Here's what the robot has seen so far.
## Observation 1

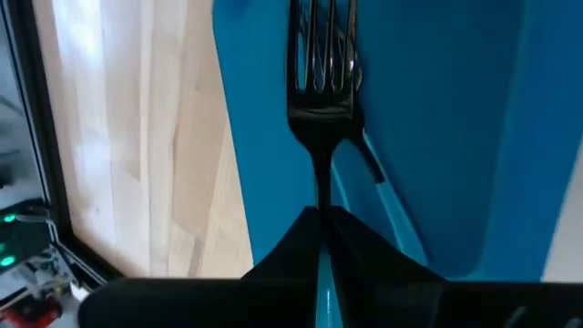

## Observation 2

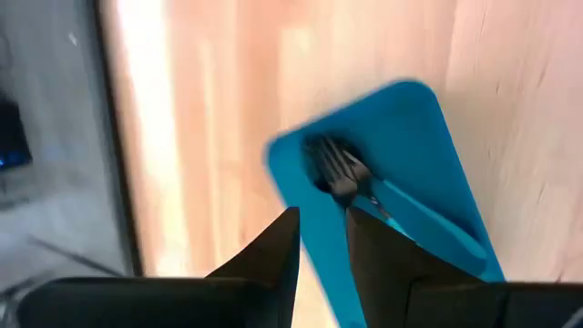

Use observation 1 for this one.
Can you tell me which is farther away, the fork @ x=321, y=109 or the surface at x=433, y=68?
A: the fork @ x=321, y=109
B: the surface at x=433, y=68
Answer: B: the surface at x=433, y=68
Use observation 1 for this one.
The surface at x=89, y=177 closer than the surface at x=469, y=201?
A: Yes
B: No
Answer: B: No
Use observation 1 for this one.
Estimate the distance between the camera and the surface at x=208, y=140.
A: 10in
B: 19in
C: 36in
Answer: A: 10in
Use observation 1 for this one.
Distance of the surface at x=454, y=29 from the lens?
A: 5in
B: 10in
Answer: A: 5in
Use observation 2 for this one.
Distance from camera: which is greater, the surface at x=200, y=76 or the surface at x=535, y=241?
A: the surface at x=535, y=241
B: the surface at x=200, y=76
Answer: B: the surface at x=200, y=76
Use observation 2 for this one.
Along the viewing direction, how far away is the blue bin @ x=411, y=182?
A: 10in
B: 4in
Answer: A: 10in
